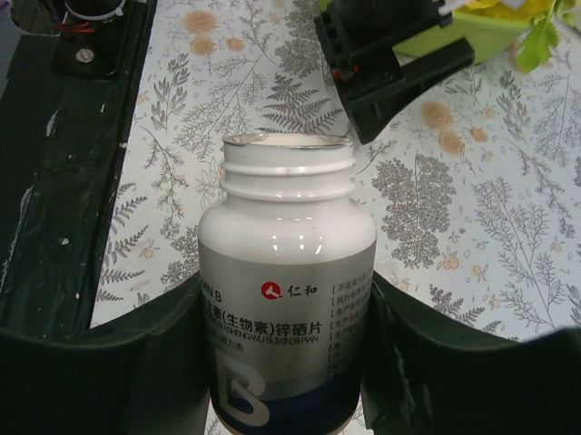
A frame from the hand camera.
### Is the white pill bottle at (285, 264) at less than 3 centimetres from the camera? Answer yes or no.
no

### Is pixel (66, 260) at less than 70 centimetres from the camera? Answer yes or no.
yes

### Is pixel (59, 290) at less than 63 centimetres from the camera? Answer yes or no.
yes

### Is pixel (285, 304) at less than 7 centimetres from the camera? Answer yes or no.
no

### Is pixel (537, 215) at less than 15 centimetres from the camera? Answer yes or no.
no

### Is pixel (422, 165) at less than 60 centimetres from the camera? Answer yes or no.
yes

